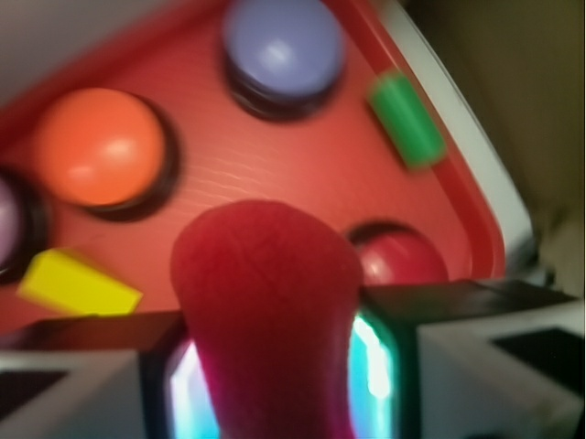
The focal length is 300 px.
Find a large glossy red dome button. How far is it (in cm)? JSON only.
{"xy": [400, 257], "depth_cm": 19.2}
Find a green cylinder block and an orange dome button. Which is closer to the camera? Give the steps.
Green cylinder block: at (407, 120), depth ≈ 20.6 cm
Orange dome button: at (102, 147), depth ≈ 17.2 cm
Compare the depths: 17.2 < 20.6
Closer: orange dome button
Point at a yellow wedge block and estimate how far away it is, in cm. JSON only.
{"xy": [78, 286], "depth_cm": 19.3}
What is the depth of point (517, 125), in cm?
21.8
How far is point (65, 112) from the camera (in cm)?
17.2
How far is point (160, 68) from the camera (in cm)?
21.0
